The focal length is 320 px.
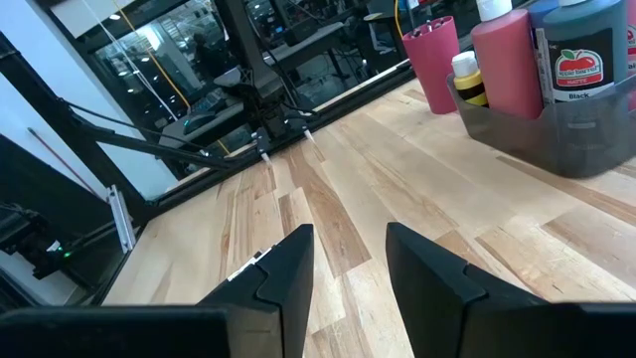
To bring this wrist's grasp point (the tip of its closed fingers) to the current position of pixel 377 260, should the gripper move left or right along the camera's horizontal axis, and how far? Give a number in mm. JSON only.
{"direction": "right", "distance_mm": 41}

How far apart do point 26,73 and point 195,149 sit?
517mm

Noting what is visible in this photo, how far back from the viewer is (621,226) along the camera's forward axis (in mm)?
238

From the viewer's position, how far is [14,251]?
0.717 m

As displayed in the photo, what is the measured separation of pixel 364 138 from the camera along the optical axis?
0.583 meters

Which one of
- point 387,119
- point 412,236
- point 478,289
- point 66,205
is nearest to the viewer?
point 478,289

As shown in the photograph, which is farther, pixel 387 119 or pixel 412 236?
pixel 387 119

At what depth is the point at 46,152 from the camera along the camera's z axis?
3.327 metres

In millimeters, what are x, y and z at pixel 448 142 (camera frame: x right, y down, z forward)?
(169, -53, 445)

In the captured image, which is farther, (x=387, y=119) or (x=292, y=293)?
(x=387, y=119)

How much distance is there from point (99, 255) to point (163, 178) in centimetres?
287.8

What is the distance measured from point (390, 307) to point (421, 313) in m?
0.208

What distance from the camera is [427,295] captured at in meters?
0.073

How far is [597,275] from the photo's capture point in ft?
0.711

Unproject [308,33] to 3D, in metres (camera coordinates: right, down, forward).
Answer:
(-0.067, -0.565, 1.230)

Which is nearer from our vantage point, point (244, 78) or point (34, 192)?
point (244, 78)

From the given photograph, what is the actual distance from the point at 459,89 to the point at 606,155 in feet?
0.564

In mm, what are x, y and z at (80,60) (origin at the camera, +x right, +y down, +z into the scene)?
(-2539, -1250, 3298)

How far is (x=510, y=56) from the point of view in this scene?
0.991ft

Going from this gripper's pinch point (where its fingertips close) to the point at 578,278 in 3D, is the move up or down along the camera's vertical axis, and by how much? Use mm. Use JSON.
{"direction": "down", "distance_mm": 49}

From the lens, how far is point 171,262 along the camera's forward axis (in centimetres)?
52.0

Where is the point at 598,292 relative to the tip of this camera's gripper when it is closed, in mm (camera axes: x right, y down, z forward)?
(167, 54, 99)

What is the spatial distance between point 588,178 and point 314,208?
0.309 meters

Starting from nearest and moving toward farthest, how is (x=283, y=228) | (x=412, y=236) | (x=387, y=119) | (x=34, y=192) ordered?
(x=412, y=236), (x=283, y=228), (x=387, y=119), (x=34, y=192)

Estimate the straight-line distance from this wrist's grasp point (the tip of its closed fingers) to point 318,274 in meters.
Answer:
0.247

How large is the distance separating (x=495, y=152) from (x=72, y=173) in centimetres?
424.8

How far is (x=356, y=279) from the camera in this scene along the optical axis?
31.2cm
